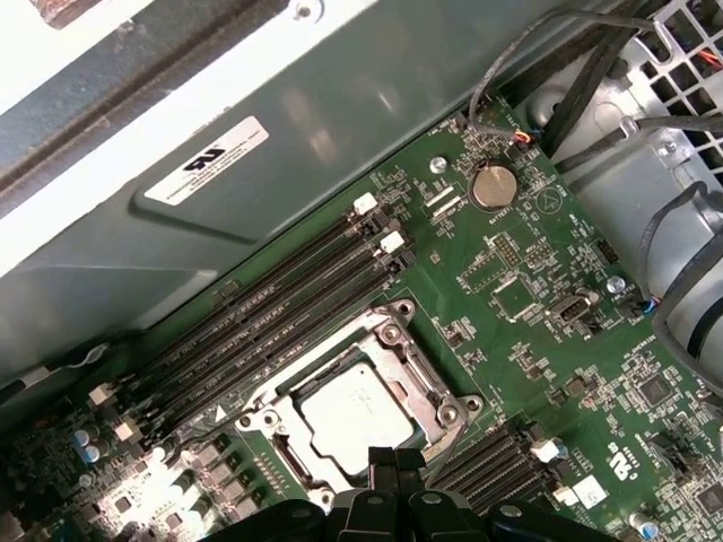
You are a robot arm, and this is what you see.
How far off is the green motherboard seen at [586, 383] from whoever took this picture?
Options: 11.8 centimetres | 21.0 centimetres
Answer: 21.0 centimetres
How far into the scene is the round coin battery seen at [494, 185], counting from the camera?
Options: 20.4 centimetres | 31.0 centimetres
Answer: 20.4 centimetres
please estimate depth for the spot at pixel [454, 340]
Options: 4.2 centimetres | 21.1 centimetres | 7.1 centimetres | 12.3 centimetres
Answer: 21.1 centimetres
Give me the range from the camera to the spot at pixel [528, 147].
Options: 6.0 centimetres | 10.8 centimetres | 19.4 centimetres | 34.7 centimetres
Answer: 19.4 centimetres
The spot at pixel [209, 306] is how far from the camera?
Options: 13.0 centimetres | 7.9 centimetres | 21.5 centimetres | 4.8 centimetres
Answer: 21.5 centimetres
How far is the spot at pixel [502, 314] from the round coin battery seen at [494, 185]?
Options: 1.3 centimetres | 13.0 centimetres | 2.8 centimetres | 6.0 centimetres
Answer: 6.0 centimetres
